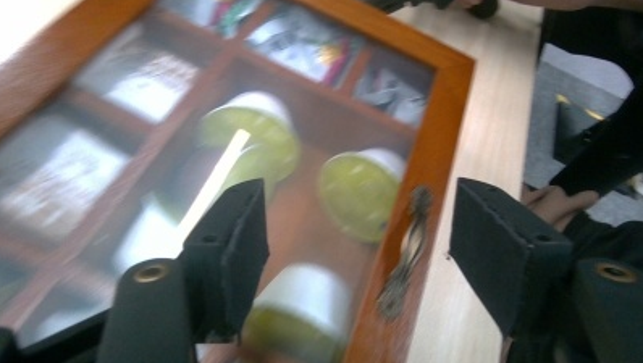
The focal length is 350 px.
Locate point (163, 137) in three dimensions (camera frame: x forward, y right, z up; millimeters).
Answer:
(169, -75, 21)

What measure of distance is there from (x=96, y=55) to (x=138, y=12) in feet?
0.119

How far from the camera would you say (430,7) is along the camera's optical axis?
343 mm

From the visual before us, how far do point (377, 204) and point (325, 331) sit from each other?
0.069 metres

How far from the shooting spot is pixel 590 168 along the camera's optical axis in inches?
16.65

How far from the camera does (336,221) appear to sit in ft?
0.585

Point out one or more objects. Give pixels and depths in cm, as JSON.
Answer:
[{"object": "small metal latch", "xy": [404, 254], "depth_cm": 15.3}]

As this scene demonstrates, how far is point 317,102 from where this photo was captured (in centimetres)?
19.9

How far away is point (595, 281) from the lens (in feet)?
0.203

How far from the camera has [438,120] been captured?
0.197 meters

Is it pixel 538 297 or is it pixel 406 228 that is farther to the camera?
pixel 406 228

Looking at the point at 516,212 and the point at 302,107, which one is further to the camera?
the point at 302,107

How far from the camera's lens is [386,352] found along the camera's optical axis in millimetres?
138

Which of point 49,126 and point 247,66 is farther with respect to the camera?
point 247,66

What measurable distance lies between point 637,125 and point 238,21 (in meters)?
0.416

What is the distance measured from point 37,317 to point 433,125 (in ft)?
0.633

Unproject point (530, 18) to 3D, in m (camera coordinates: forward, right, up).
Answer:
(0.375, 0.227, 0.177)

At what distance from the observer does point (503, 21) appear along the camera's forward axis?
362mm
